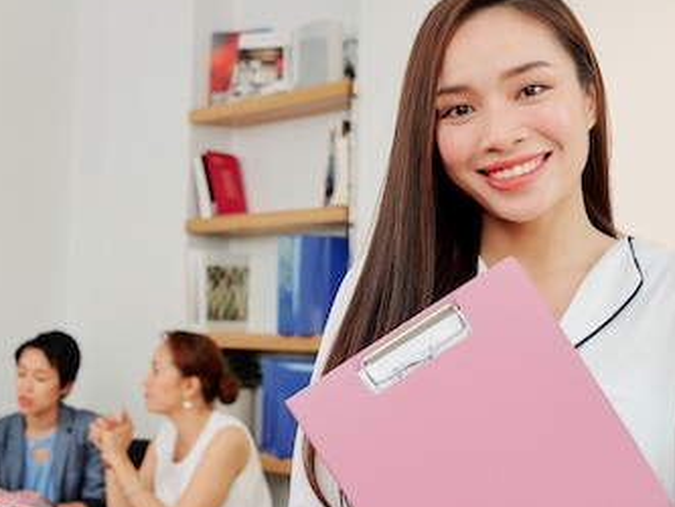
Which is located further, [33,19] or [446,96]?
[33,19]

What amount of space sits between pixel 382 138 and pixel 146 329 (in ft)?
4.93

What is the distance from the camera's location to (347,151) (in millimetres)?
3903

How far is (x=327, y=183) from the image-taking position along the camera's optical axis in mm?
4001

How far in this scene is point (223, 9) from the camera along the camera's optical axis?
4708 millimetres

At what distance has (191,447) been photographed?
342cm

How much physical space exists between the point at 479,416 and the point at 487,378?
38 millimetres

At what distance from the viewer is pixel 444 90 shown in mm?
1186

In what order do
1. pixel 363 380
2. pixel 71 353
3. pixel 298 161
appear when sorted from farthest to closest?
pixel 298 161
pixel 71 353
pixel 363 380

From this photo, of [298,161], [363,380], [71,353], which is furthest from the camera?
[298,161]

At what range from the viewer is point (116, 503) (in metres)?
3.33

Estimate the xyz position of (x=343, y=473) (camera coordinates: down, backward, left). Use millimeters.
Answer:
(218, -1086, -6)

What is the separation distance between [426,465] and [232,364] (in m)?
3.29

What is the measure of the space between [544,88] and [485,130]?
8 cm

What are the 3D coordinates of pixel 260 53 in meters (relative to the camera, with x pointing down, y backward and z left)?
(-0.79, -4.39, 0.31)

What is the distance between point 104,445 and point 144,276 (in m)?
1.46

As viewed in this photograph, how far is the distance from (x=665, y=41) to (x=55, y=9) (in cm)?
295

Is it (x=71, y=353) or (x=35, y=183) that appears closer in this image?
(x=71, y=353)

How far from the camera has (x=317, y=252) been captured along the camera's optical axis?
3946 mm

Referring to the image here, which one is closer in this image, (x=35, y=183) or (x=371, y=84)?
(x=371, y=84)

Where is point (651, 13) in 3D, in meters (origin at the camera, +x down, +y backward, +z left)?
(-0.66, -3.16, -0.87)

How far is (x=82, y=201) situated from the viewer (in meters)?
5.00

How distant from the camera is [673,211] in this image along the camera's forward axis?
305cm
